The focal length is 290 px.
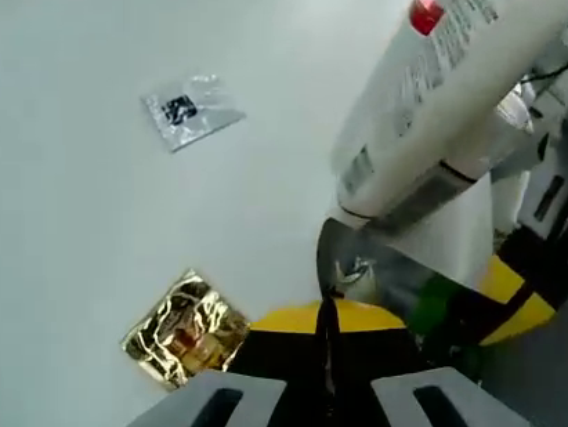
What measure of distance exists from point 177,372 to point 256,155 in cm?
14.6

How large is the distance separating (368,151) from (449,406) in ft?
0.351

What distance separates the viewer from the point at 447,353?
13.1 centimetres

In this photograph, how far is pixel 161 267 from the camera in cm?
15.7

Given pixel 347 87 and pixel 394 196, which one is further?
pixel 347 87

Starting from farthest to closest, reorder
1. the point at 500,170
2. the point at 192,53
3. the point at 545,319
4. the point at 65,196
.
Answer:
1. the point at 500,170
2. the point at 192,53
3. the point at 65,196
4. the point at 545,319

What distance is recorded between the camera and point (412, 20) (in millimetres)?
102

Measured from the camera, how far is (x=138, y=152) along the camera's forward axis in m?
0.180

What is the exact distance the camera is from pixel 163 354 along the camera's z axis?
0.137 metres

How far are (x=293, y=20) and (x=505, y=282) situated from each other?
0.321 metres

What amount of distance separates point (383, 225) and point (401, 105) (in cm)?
10.2

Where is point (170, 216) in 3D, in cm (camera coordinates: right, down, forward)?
(-6.9, 0.3, 16.9)

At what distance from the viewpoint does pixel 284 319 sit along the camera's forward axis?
0.096 metres

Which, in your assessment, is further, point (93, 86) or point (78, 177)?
point (93, 86)

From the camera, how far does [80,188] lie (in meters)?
0.161

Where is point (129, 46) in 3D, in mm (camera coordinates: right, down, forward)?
(-153, -150, 216)

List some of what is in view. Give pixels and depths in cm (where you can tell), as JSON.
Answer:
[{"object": "gold foil packet", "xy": [178, 329], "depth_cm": 14.5}, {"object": "clear sachet", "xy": [192, 108]}, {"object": "white round table", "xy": [54, 196]}, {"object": "red cap", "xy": [427, 14], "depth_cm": 9.4}, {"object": "tall white tube", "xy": [455, 84], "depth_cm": 7.1}]

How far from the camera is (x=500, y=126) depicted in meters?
0.091
